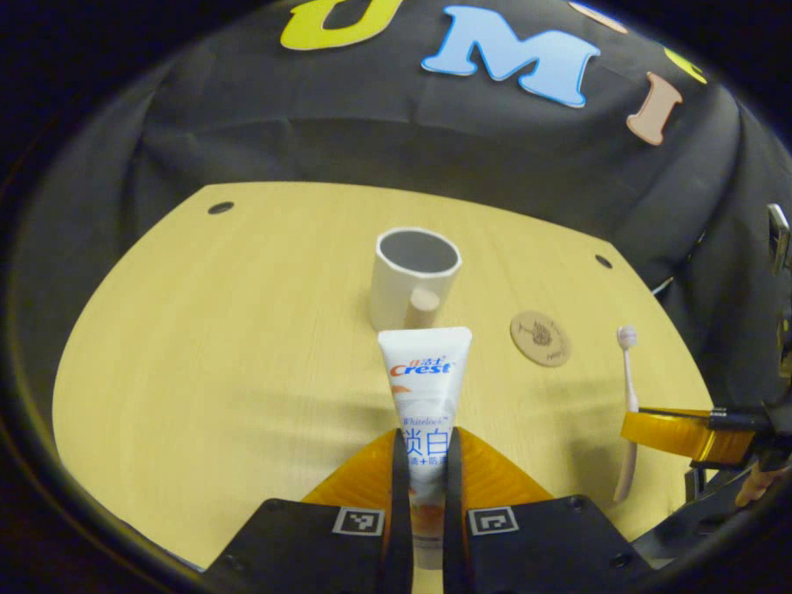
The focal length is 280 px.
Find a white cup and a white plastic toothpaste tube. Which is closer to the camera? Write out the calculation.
White cup: at (417, 260), depth ~ 30.0 cm
White plastic toothpaste tube: at (425, 351), depth ~ 12.4 cm
Depths: 12.4 < 30.0
Closer to the camera: white plastic toothpaste tube
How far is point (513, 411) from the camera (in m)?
0.276
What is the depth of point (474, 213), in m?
0.604
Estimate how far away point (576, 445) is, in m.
0.257
